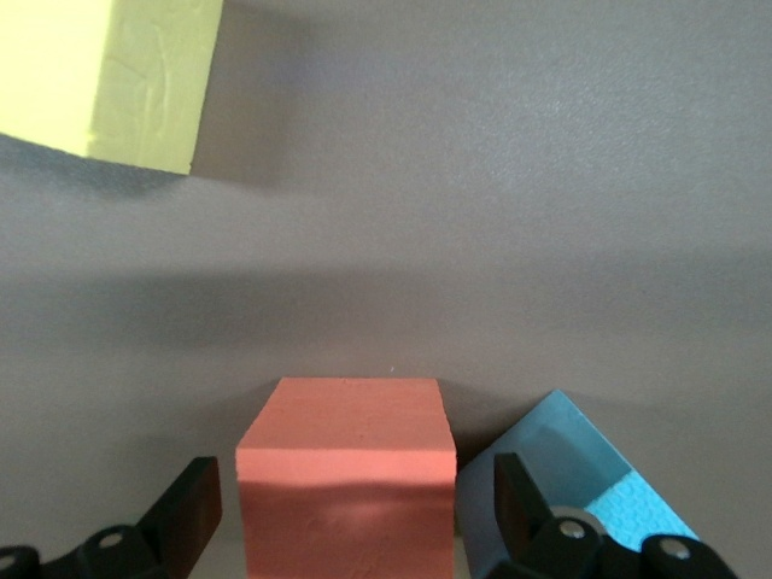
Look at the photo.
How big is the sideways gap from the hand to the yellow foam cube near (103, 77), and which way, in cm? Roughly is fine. Left: 6 centimetres
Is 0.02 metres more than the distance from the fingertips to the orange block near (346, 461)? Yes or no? No
